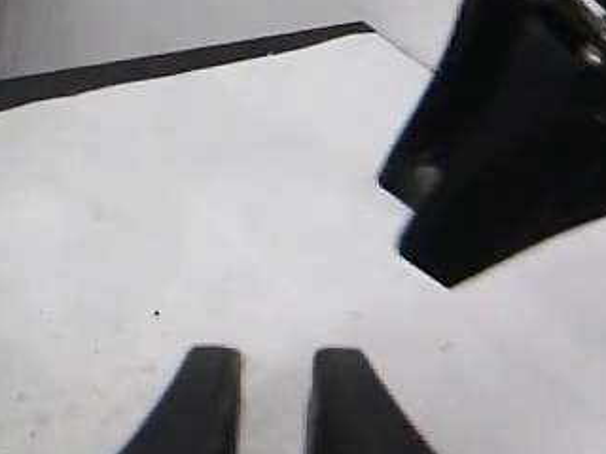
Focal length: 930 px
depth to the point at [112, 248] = 612 mm
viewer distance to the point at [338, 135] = 805 mm
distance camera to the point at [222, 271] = 627 mm
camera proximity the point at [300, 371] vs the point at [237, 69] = the point at [300, 371]
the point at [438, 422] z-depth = 585 mm
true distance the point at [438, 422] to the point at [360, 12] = 543 mm
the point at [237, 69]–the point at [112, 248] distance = 285 mm
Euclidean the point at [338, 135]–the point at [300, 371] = 282 mm
